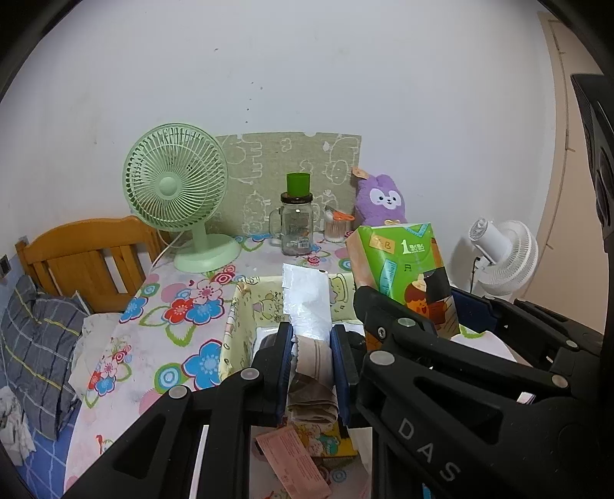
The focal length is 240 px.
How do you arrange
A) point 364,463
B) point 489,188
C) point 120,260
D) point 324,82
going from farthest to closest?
point 489,188 → point 120,260 → point 324,82 → point 364,463

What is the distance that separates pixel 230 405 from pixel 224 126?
2.000 feet

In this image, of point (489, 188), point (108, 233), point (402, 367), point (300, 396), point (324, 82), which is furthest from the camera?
point (489, 188)

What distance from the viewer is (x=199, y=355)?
0.301m

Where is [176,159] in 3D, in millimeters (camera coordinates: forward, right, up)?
(320, -224, 184)

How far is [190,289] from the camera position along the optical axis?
0.429m

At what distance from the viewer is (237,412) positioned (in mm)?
58

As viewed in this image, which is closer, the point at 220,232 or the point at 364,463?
the point at 364,463

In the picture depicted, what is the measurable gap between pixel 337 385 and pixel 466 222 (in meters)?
0.899

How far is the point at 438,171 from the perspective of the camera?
2.042ft

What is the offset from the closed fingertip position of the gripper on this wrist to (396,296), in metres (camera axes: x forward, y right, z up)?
(-0.022, 0.042, 0.021)

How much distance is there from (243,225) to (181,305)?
12.39 inches

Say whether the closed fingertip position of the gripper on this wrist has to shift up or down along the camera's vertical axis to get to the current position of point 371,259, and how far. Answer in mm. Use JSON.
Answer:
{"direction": "up", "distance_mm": 39}

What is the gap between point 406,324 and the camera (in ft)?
0.275

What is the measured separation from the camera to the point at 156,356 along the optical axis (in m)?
0.286

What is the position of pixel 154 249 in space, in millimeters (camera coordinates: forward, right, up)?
(574, -449, 55)

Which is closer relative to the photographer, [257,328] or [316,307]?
[316,307]

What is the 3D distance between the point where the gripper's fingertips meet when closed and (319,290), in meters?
0.023

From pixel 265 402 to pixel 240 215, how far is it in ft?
1.992

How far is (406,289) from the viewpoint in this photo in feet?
0.362

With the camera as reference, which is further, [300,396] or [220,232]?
[220,232]

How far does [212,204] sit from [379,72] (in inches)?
21.63

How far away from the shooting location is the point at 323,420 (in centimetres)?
9.5

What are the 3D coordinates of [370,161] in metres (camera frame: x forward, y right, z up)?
(0.589, 0.167, 0.295)

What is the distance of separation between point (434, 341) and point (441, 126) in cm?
75.6

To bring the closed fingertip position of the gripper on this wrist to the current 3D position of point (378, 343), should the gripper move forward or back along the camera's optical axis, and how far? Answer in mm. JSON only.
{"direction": "back", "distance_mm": 20}

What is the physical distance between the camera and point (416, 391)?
50 mm
